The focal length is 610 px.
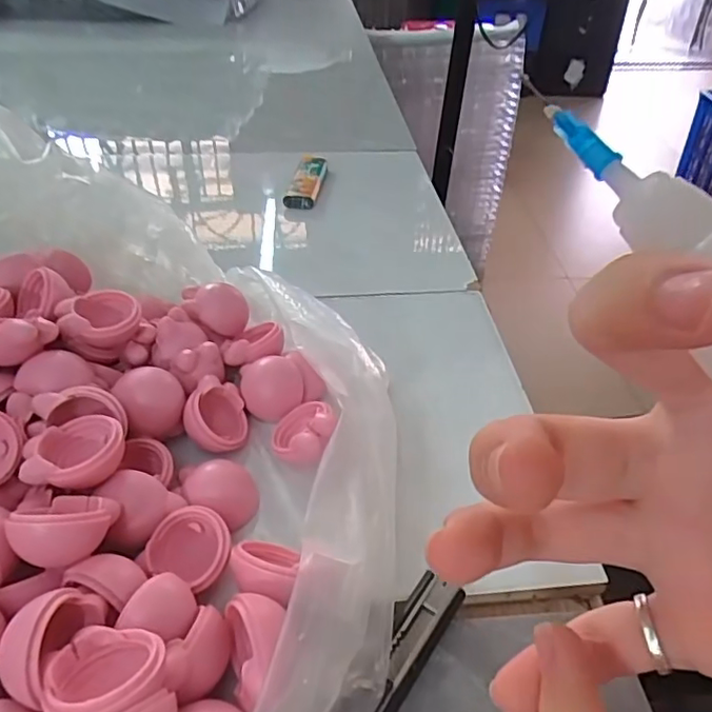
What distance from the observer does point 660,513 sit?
137 mm

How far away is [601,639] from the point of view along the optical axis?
0.15m

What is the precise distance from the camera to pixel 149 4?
932mm

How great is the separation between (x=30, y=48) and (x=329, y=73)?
63.8 centimetres

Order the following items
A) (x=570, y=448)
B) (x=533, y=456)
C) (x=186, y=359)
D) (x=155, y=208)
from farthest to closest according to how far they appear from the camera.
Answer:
(x=155, y=208) > (x=186, y=359) > (x=570, y=448) > (x=533, y=456)

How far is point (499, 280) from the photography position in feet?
5.86

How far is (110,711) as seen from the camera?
14.4 cm

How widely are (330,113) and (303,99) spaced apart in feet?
0.27

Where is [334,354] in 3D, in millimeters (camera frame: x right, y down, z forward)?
(-9, -1, 263)

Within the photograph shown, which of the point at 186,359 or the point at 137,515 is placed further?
the point at 186,359

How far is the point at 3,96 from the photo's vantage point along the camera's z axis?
1.01m

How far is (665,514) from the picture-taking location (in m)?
0.14

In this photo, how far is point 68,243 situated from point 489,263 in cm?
157.7

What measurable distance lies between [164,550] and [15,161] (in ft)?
0.75

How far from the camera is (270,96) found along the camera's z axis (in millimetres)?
1437

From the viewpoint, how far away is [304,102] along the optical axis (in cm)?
145.4

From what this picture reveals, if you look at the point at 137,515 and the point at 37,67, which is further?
the point at 37,67

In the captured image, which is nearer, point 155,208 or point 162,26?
point 155,208

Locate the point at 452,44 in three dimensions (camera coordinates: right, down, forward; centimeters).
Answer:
(22.0, -71.0, 138.5)

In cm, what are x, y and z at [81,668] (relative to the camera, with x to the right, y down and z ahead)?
(-7.3, 8.3, 16.2)

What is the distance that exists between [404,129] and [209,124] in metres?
0.59

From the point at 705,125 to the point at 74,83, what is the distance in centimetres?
181.4

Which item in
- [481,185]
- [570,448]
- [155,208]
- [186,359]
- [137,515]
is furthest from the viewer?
[481,185]
